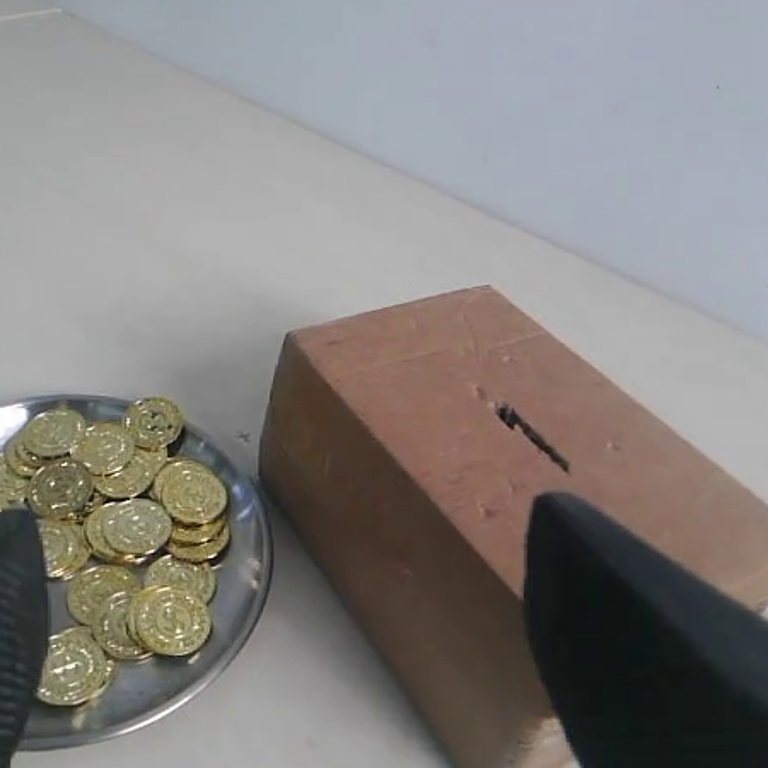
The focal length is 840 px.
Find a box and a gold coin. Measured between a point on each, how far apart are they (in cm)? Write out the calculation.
Box: at (420, 422), depth ≈ 36.7 cm
Gold coin: at (79, 669), depth ≈ 36.6 cm
Gap in the image plane ≈ 18.2 cm
Depth gap = 36.7 - 36.6 = 0.1 cm
Total distance = sqrt(gap in the image plane^2 + depth gap^2) = sqrt(18.2^2 + 0.1^2) = 18.2 cm
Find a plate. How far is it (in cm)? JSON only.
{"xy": [147, 690], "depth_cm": 36.5}
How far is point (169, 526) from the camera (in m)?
0.428
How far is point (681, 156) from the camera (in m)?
0.631
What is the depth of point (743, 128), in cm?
59.6
